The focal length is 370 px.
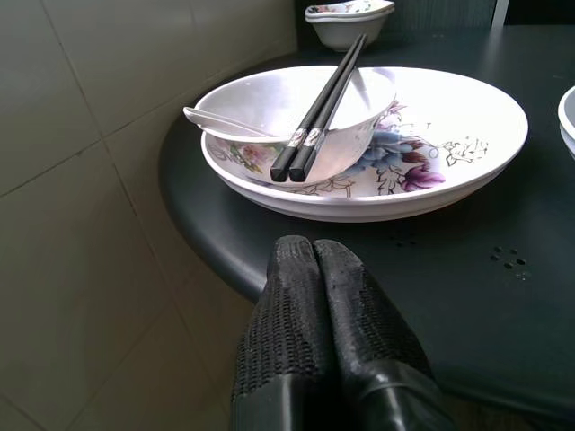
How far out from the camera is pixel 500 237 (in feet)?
0.639

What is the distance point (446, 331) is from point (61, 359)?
34.2cm

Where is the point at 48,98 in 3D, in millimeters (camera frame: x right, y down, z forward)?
(-193, -95, 289)

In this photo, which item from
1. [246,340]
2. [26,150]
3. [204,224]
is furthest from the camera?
[26,150]

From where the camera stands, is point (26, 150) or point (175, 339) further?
point (175, 339)

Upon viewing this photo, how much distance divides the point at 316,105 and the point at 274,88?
9.8cm

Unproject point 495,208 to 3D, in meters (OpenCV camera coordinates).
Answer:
(0.121, -0.005, 0.213)

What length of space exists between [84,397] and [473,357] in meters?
0.380

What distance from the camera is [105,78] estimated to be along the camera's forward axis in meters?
0.334

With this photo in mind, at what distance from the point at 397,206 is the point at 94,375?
36.3cm

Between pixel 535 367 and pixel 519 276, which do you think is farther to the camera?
pixel 519 276

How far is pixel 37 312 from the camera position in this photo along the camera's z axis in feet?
1.006

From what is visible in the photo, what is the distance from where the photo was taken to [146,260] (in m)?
0.419

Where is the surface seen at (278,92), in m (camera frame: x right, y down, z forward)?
(-0.008, -0.100, 0.291)

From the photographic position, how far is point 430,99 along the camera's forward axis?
30.2 centimetres

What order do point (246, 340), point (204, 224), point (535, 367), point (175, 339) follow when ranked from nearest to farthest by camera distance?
point (246, 340) < point (535, 367) < point (204, 224) < point (175, 339)

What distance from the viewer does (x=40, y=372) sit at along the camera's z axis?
0.319 meters

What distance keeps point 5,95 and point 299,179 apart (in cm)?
24.7

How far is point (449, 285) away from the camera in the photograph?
0.175m

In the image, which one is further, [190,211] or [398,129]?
[398,129]

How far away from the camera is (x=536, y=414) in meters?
0.134

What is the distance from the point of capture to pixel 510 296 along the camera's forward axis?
6.49 inches

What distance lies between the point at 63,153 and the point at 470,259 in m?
0.318
